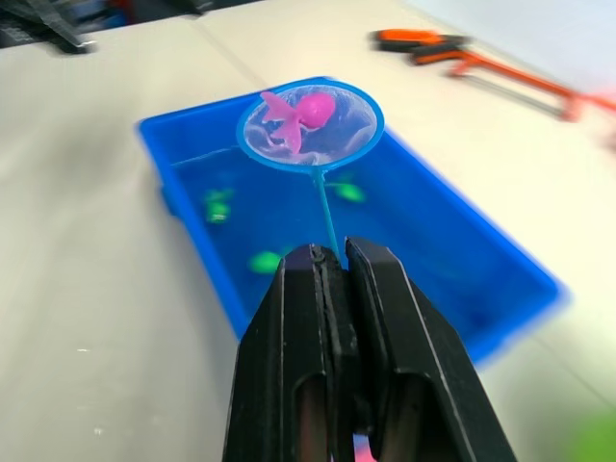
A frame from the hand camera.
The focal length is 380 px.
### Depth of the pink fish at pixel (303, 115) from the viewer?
approx. 18.8 centimetres

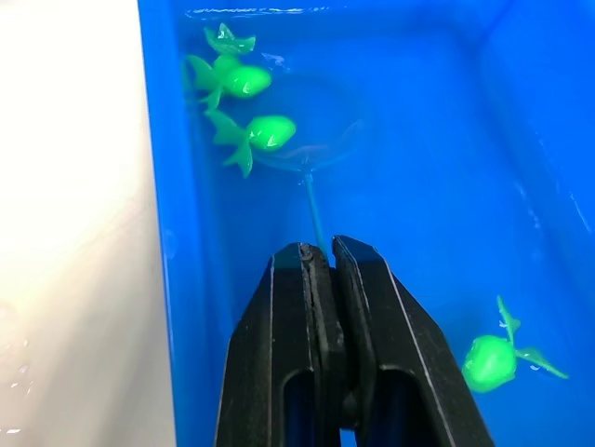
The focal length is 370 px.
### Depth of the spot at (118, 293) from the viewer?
approx. 16.4 centimetres

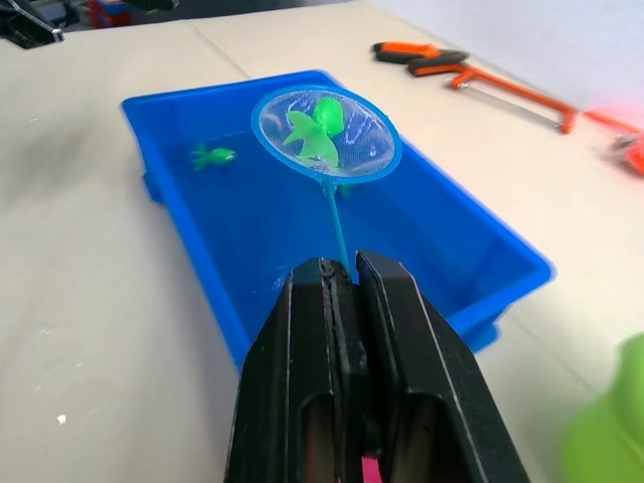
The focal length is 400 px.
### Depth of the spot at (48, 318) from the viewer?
approx. 26.9 centimetres

